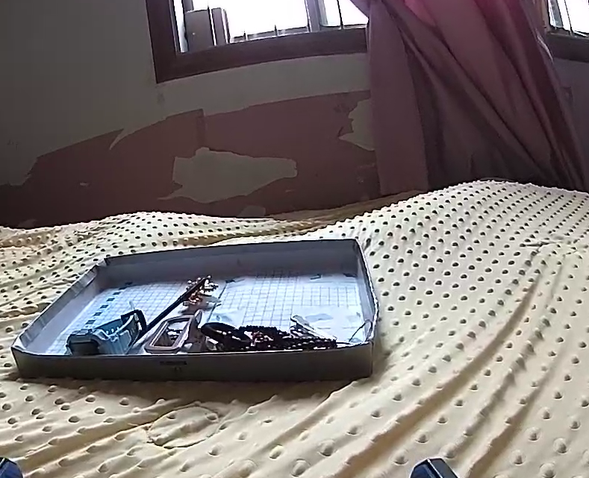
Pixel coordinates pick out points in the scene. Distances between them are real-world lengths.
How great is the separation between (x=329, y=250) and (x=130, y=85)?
1.076 meters

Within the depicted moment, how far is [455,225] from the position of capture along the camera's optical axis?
604 mm

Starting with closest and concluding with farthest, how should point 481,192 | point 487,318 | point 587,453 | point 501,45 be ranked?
point 587,453
point 487,318
point 481,192
point 501,45

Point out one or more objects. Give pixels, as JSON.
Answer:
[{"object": "dark beaded strand", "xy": [277, 340]}]

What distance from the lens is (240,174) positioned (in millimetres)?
1359

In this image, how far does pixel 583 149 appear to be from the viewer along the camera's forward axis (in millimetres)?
1034

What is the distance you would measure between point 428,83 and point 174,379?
1106mm

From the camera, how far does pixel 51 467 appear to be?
0.249 m

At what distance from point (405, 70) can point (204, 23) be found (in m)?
0.639

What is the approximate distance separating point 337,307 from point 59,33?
1.436m

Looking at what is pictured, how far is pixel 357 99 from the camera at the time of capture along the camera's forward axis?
1.269 metres

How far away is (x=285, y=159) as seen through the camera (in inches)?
52.41

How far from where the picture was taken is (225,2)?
1.379 metres

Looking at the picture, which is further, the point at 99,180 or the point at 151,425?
the point at 99,180

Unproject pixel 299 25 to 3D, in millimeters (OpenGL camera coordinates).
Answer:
(41, 687, -1365)

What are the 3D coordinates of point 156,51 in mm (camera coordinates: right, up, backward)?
(-400, 606, -1315)

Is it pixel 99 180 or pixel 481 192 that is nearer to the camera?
pixel 481 192

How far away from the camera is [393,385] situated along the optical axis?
1.022 feet
